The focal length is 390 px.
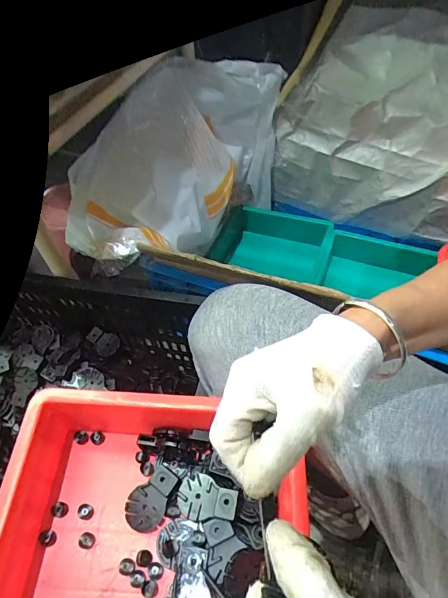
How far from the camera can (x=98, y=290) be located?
0.60 meters

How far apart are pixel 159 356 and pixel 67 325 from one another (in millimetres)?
173

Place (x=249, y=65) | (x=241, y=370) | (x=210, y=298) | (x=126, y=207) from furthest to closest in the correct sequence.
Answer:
(x=249, y=65), (x=126, y=207), (x=210, y=298), (x=241, y=370)

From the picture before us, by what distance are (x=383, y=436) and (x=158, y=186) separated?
612 millimetres

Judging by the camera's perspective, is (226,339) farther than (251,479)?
Yes

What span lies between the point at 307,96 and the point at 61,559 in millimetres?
947

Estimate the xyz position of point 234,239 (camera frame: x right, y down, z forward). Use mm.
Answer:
(27, -159, 1038)

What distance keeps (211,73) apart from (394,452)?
77.7cm

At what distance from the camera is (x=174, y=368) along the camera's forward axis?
28.42 inches

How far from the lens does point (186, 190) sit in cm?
80.0

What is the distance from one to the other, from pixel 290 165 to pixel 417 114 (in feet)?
0.96

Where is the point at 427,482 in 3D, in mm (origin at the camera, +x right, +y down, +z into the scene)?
(181, 163, 345)

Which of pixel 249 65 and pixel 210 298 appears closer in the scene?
pixel 210 298

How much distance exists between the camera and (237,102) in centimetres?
86.2

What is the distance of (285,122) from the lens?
919 mm

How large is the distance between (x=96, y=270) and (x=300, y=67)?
2.082 feet

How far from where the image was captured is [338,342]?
23.5 centimetres

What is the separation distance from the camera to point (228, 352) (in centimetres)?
38.5

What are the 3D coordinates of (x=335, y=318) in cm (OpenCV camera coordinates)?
(7.0, 1.2, 24.5)

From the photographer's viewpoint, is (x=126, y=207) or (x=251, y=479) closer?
(x=251, y=479)

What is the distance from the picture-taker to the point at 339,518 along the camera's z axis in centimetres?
60.2

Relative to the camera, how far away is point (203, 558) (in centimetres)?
36.3

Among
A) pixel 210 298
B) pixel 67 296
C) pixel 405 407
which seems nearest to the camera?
pixel 405 407
